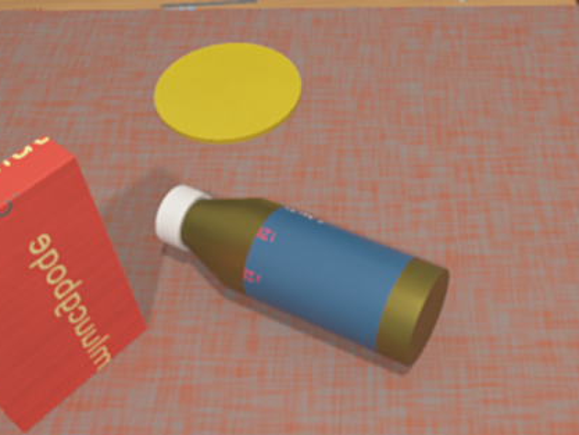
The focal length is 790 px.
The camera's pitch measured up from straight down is 41°.
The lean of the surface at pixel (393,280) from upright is 82°.
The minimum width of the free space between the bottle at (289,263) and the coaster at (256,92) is 6.3 cm.
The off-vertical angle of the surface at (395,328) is 34°.
